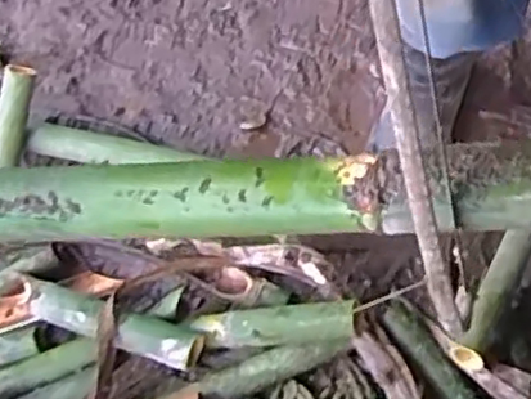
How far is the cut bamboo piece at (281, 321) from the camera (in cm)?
99.8
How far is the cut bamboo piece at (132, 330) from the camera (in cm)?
101.4
